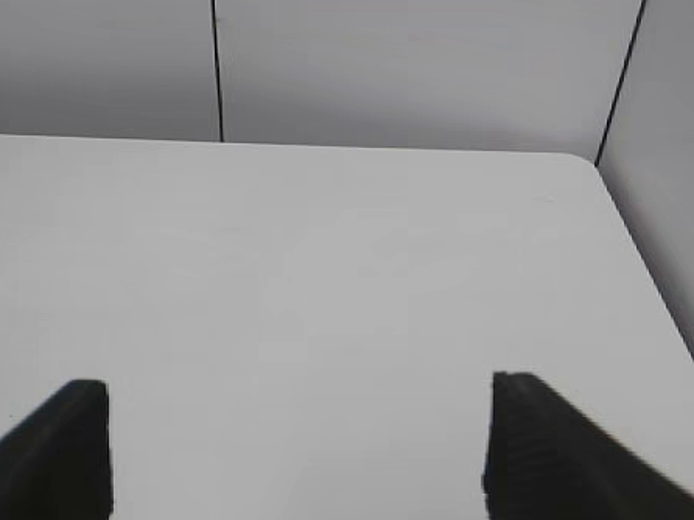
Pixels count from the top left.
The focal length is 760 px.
| the point at (452,430) camera range | 48.5 centimeters. |
| shallower of the point at (649,301) and the point at (86,25) | The point at (649,301). |
| depth at the point at (97,128) | 79.1 centimeters. |
| range the point at (452,430) to the point at (649,301) | 21.4 centimeters. |
| depth to the point at (350,186) | 70.6 centimeters. |
